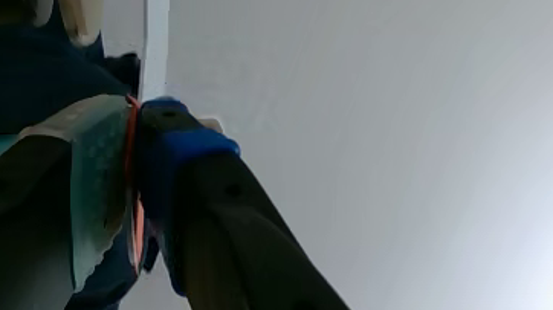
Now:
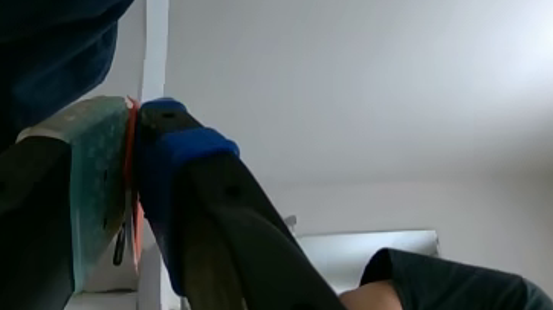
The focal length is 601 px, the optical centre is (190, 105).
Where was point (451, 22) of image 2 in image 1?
[450, 291]
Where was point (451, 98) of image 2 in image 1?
out of view
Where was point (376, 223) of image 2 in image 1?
out of view
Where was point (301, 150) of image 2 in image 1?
out of view
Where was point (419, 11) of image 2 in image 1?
[417, 281]
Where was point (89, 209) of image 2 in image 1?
on the gripper
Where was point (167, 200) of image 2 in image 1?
on the gripper
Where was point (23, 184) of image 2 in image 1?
on the gripper
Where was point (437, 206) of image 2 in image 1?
out of view
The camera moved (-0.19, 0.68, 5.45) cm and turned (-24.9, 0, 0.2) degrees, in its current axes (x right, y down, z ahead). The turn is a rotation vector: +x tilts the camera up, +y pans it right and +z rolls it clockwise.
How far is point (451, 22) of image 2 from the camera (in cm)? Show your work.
Match in image 1: (450, 291)
Lens distortion: small
With the camera's turn undone = (450, 291) rotated by (24.9, 0, -0.2) degrees = (441, 23)
Shift in x = 441 − 451 = -10 px
Pixels from centre = 441 − 190 = 251 px
Depth = (focal length × move right − pixels from centre × move ahead) / shift = (601 × (-0.19) − 251 × 5.45) / (-10) = (-114.19 − 1367.95) / (-10) = -1482.14 / (-10) = 148.2 cm
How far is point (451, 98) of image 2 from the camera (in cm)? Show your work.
Match in image 1: out of view, so can't triangulate
Depth ≈ 187.3 cm
